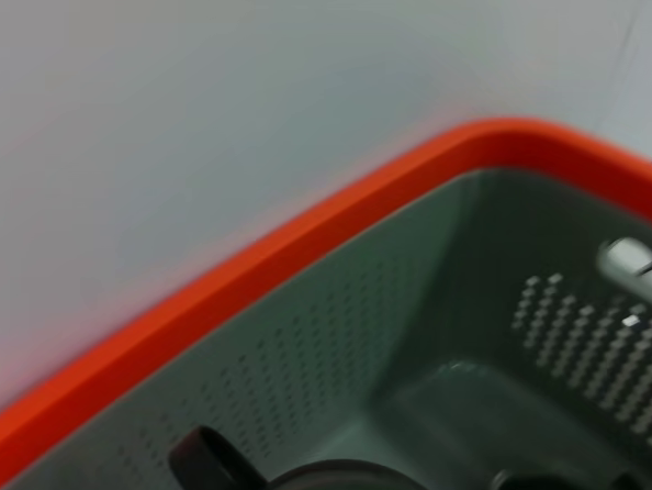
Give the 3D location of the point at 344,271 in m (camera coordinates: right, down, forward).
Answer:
(0.008, 0.012, 0.306)

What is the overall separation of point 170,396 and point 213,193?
85 millimetres

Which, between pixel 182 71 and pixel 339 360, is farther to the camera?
pixel 339 360

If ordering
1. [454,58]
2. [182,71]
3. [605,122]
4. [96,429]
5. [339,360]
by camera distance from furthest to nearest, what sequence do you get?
[605,122] → [339,360] → [454,58] → [96,429] → [182,71]

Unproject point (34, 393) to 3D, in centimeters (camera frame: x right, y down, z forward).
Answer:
(-9.8, 5.0, 22.6)

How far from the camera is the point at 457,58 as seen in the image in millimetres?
295

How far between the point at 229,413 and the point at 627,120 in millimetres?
349

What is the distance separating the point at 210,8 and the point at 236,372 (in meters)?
0.158

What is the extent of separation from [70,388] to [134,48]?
0.379 ft

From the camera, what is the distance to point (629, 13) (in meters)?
0.384

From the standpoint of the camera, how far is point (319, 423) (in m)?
0.389

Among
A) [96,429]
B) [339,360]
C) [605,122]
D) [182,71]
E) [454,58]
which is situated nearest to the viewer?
[182,71]

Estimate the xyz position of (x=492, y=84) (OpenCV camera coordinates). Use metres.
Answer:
(0.081, -0.078, 0.328)

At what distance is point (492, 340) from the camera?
16.52 inches

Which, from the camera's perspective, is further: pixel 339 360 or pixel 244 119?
pixel 339 360

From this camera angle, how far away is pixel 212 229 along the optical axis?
0.251m

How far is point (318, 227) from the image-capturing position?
0.275 meters

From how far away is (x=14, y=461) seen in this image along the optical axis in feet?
0.740

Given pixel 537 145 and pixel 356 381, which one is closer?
pixel 537 145

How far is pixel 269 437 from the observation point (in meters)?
0.353

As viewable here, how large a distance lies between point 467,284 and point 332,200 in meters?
0.137

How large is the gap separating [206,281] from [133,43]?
9.9 centimetres

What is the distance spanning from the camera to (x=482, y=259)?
373 mm
